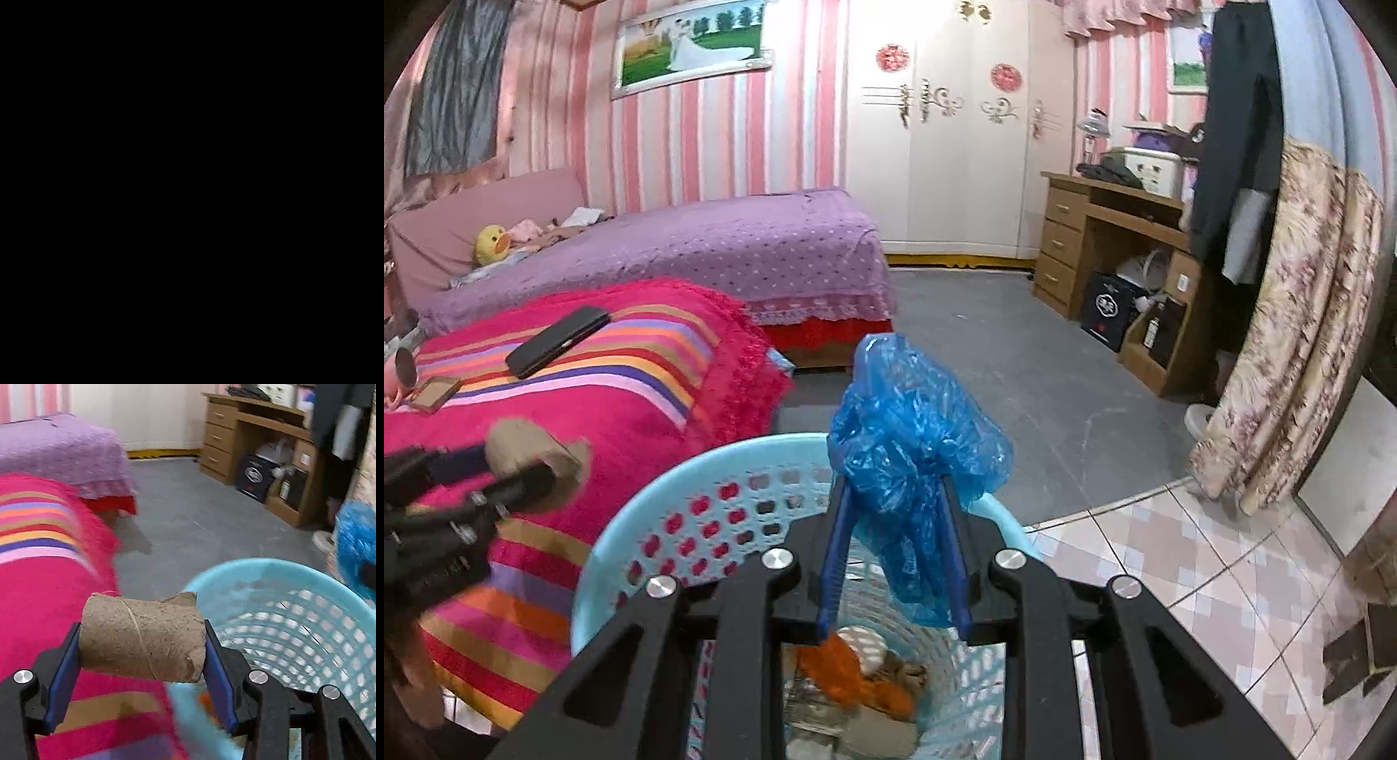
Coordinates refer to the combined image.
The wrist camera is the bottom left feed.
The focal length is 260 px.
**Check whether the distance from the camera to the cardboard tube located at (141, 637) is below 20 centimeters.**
yes

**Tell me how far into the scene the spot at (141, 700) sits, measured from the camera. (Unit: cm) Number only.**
16.0

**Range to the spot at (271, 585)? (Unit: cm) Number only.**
30.9

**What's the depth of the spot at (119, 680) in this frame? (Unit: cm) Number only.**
16.2

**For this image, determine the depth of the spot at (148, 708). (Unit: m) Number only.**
0.158

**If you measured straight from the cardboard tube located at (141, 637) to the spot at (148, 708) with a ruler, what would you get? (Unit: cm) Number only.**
8.8

